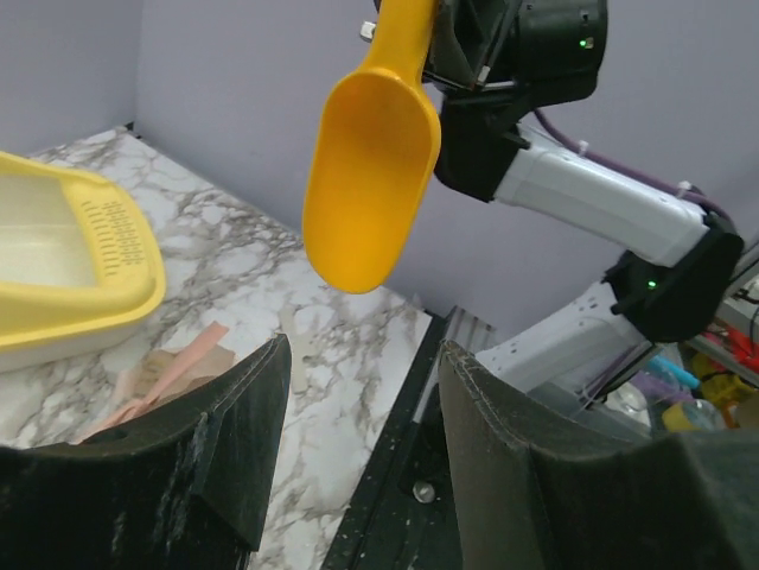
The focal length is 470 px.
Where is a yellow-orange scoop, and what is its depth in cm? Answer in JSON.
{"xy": [377, 145], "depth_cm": 22.4}
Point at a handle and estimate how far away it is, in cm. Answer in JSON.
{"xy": [399, 48], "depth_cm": 19.0}
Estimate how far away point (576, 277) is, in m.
0.797
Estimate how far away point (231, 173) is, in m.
0.917
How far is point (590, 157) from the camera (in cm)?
39.0
